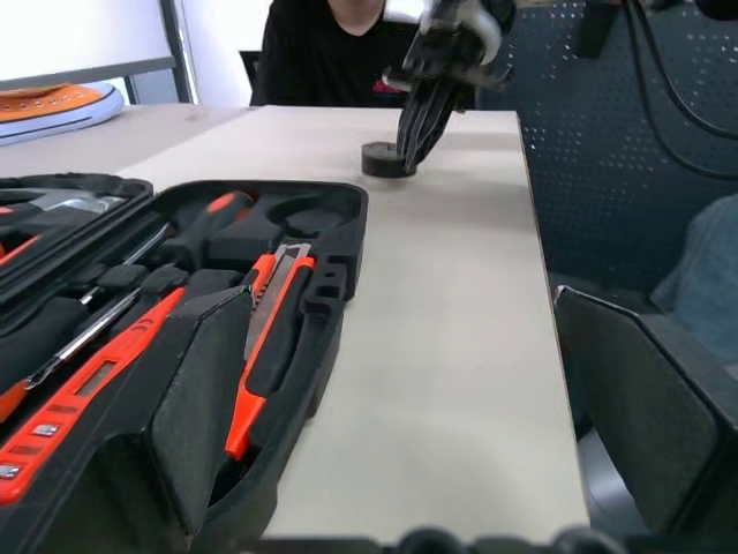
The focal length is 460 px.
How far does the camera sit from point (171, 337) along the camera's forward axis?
2.81 inches

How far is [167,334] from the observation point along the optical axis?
7.3cm

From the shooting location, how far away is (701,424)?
61 millimetres

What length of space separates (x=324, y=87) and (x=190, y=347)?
927mm

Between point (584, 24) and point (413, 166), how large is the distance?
2.296 ft

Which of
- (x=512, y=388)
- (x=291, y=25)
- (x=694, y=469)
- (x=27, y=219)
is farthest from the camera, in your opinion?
(x=291, y=25)

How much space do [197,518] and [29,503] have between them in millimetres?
25

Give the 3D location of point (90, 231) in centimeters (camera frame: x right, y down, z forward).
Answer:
(-14.6, -2.5, 23.8)

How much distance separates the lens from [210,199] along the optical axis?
0.989 ft

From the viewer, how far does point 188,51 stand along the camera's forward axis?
3.911ft

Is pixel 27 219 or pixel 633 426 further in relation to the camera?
pixel 27 219

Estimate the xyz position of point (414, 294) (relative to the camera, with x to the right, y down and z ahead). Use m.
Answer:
(0.023, 0.008, 0.225)

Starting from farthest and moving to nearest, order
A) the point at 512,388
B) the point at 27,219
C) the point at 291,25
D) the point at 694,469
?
the point at 291,25, the point at 27,219, the point at 512,388, the point at 694,469

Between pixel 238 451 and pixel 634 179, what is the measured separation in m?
1.01

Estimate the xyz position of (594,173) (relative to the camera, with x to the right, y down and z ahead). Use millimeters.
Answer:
(472, -218, 938)

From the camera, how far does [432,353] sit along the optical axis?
0.19m

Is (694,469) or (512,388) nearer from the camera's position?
(694,469)

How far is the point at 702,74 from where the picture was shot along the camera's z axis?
2.597ft

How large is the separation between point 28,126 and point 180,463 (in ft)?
2.12

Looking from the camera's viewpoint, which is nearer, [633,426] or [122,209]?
[633,426]

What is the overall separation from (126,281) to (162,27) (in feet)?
3.89

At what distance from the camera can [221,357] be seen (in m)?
0.08

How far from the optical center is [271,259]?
217 mm
